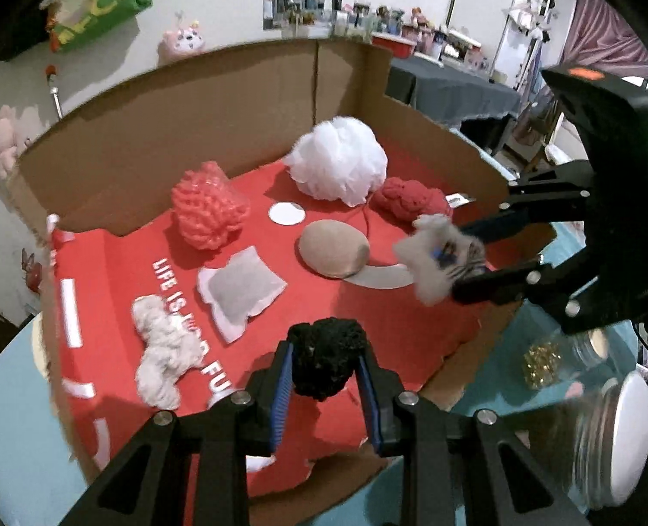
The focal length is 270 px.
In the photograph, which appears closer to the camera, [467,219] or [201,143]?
[201,143]

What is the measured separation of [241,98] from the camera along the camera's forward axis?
19.6 centimetres

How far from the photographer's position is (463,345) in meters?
0.158

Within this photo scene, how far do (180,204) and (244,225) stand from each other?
62 millimetres

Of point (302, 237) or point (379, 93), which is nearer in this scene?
point (302, 237)

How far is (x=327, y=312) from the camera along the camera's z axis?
17.8 cm

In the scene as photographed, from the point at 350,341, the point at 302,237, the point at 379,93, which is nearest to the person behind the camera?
the point at 350,341

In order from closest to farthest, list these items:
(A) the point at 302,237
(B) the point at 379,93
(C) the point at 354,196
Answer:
(A) the point at 302,237 < (C) the point at 354,196 < (B) the point at 379,93

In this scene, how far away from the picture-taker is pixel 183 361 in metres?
0.132

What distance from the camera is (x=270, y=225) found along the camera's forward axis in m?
0.221

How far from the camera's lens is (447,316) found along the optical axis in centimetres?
18.4

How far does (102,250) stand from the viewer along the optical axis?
0.166 metres

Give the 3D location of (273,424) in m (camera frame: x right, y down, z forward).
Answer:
(-0.015, 0.048, 0.068)

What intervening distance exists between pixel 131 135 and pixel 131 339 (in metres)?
0.156

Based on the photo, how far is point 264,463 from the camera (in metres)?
0.109

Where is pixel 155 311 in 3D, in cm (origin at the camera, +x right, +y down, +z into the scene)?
(-9.5, 2.6, 12.6)

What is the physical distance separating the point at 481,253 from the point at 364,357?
103mm

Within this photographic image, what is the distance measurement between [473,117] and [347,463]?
1223 millimetres

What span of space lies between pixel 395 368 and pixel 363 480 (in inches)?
3.11

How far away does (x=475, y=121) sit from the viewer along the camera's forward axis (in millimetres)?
1265

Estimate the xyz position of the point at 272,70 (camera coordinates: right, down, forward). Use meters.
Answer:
(-0.046, -0.175, 0.191)

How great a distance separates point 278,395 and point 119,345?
0.430 ft

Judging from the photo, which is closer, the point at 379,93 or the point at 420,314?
the point at 420,314
